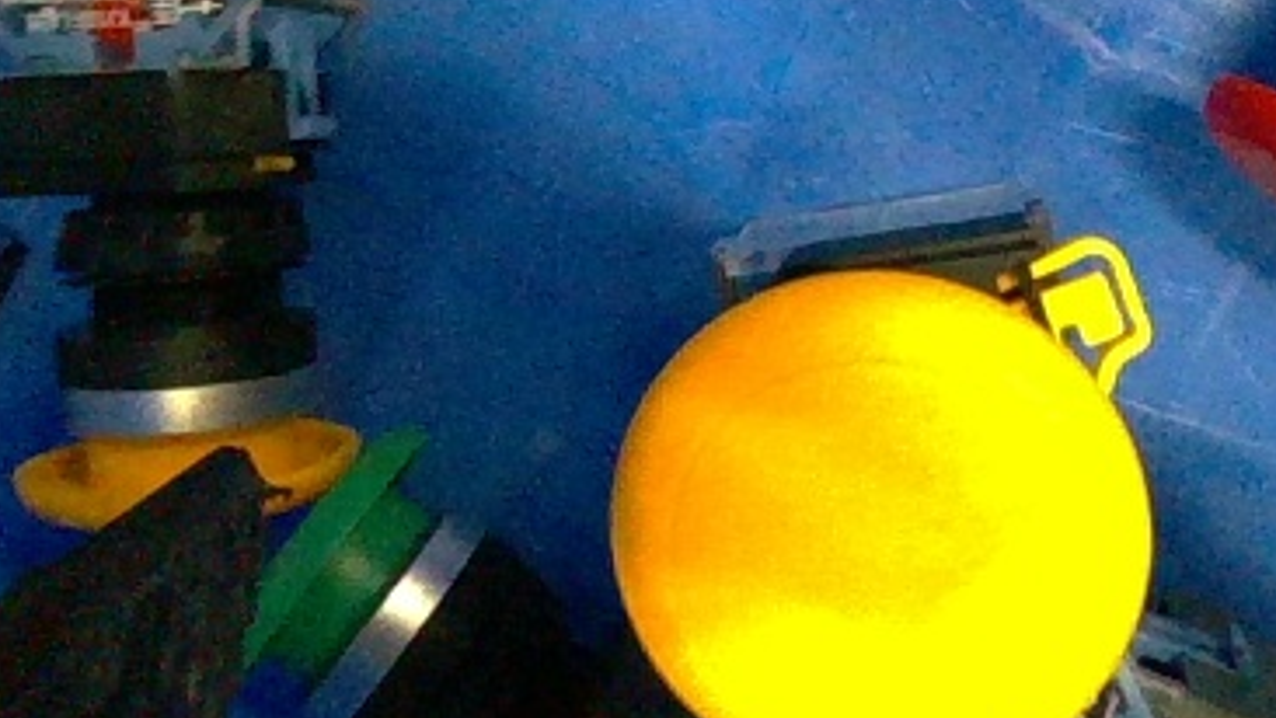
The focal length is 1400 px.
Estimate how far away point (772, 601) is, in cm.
9.8
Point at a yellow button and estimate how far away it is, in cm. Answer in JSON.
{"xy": [883, 500], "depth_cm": 9.6}
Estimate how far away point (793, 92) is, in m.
0.168
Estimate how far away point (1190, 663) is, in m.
0.145
